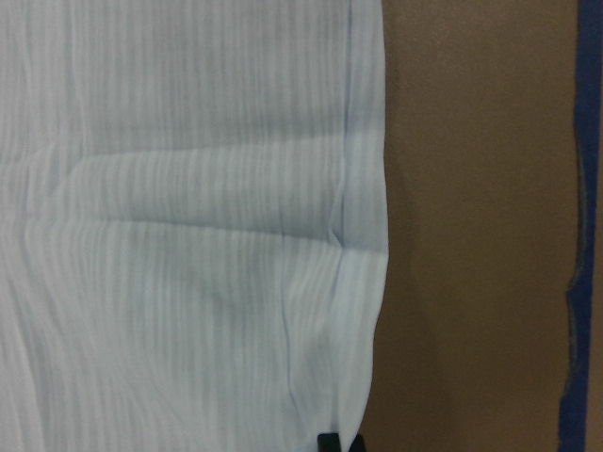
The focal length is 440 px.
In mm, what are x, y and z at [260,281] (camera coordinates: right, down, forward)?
(-17, 23, 174)

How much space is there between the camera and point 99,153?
0.181 m

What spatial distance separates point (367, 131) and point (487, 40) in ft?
0.192

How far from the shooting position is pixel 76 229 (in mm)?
181

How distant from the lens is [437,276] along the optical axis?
0.170 meters

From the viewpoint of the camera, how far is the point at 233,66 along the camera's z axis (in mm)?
177

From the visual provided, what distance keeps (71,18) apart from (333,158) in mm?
126

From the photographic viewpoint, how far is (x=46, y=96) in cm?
18.3

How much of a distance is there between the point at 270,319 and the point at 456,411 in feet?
0.265

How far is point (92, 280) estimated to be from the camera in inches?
7.02

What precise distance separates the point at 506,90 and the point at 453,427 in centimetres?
13.2

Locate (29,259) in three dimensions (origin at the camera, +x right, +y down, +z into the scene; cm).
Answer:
(-11.5, 1.5, 18.2)

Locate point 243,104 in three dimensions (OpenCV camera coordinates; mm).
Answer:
(-24, -48, 176)

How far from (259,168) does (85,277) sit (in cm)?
8.5

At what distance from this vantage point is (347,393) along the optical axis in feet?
0.545

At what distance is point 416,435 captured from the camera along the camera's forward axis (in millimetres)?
171

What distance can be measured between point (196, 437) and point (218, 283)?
0.063 m

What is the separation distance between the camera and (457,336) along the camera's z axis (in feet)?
0.557
